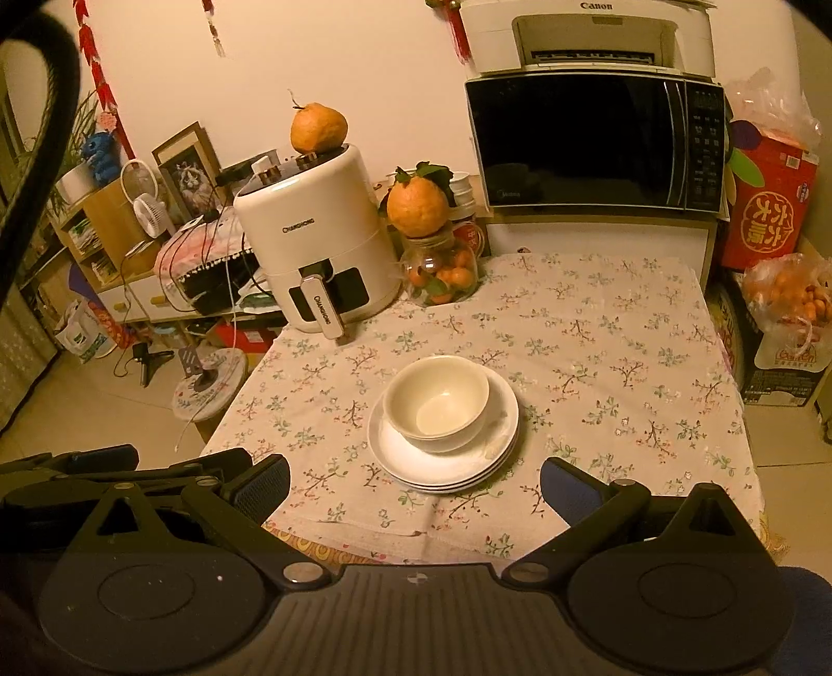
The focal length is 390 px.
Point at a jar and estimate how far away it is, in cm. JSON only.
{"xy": [440, 266], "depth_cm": 65.5}
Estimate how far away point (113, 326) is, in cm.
162.8
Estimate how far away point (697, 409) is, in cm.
39.8
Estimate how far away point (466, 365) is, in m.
0.444
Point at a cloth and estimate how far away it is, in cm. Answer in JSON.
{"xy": [608, 353], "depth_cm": 50.6}
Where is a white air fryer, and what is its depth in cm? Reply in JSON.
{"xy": [316, 233], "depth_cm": 57.0}
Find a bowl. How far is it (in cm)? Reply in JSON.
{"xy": [434, 402], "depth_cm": 46.3}
